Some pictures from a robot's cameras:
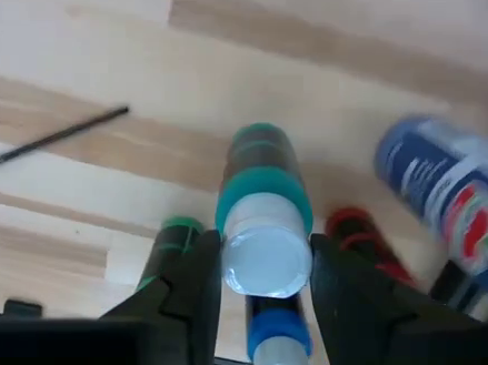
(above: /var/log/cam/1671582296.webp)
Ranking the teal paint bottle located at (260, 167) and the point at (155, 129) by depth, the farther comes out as the point at (155, 129).
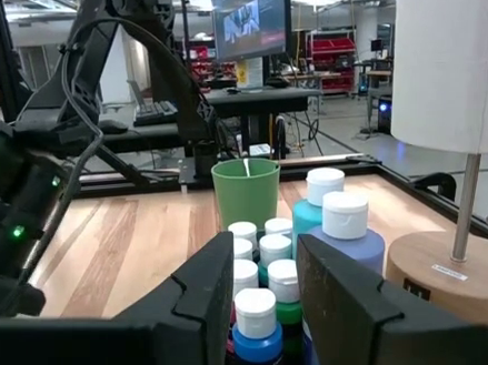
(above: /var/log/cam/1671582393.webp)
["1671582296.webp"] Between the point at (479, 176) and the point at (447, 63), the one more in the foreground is the point at (479, 176).
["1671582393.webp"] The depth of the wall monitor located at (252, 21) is 117 centimetres.
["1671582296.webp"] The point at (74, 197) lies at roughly 23 centimetres from the camera.
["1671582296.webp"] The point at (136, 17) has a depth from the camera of 19 centimetres.
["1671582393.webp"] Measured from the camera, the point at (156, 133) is 108 centimetres away.
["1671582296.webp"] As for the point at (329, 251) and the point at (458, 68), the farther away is the point at (458, 68).
